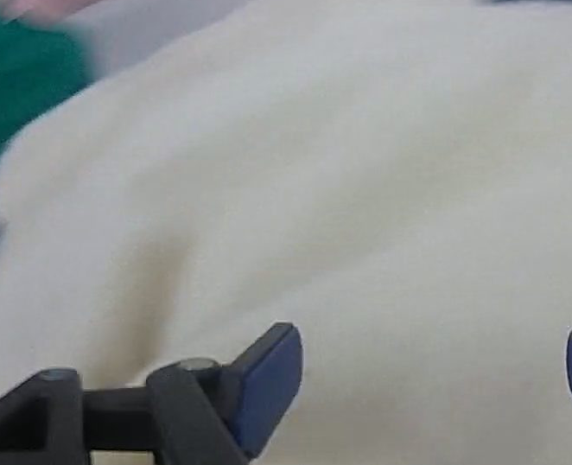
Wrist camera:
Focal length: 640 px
Query: Work out how far the spot at pixel (69, 410) is from the spot at pixel (289, 344).
[1] 11.8cm
[2] 2.8cm
[3] 1.4cm
[4] 5.7cm
Result: [4]
Query: distance from camera to the spot at pixel (289, 344)?
[1] 13.1cm
[2] 24.3cm
[3] 7.1cm
Result: [1]
Query: Estimate the real-world distance between the spot at pixel (155, 419) and the spot at pixel (131, 414).
Result: 0.7cm
Query: i need the depth for the spot at pixel (69, 410)
[1] 13.2cm
[2] 5.2cm
[3] 8.3cm
Result: [3]
Query: What distance separates the spot at pixel (155, 419) from the camera?
[1] 3.0cm
[2] 5.1cm
[3] 8.6cm
[4] 14.5cm
Result: [3]
Query: Depth to the spot at pixel (131, 414), please.
[1] 0.9cm
[2] 1.9cm
[3] 9.1cm
[4] 4.2cm
Result: [3]
